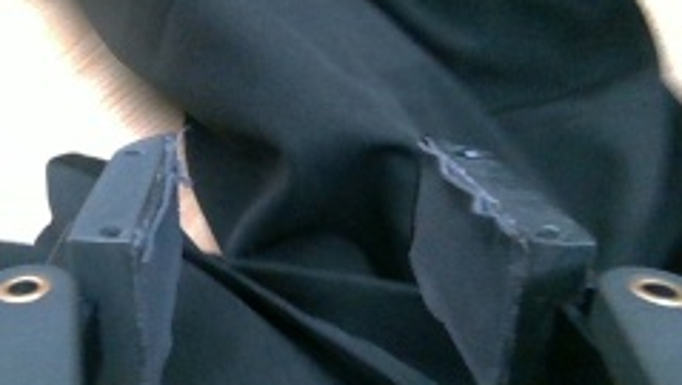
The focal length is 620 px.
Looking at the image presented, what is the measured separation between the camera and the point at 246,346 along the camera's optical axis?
0.17 meters

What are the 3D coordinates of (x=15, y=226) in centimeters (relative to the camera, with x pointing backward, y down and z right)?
(-18.8, 1.1, -10.5)

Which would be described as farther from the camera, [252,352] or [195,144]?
[195,144]

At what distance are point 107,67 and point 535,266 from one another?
198 millimetres

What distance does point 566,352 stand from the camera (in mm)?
81

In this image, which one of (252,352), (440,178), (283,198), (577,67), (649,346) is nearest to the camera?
(649,346)

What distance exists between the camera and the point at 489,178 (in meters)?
0.10

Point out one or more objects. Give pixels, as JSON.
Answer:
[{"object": "dark cloth", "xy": [303, 49]}]

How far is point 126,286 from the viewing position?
0.07 meters

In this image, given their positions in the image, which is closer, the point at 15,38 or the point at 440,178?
the point at 440,178

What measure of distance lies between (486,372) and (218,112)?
149 millimetres

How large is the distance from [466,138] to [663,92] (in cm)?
9.7

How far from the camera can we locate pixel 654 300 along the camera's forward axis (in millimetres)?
76

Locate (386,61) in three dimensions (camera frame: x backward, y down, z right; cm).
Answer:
(-26.0, -5.4, 1.8)

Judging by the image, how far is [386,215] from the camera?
215 millimetres

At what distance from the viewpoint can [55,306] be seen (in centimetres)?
6.5

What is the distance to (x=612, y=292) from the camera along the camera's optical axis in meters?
0.08

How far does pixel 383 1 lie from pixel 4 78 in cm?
16.6
